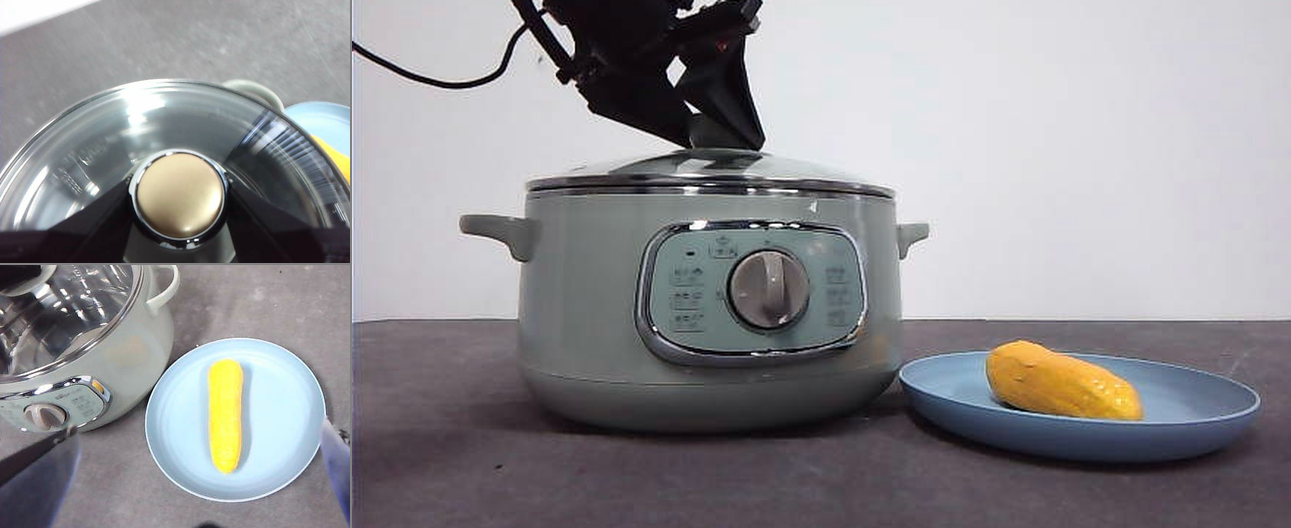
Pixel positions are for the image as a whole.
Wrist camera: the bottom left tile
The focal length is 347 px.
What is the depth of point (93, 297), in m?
0.499
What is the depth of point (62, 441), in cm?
11.0
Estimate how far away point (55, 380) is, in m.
0.338
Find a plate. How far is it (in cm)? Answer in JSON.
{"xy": [290, 415], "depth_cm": 39.2}
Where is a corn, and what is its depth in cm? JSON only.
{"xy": [227, 413], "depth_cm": 37.0}
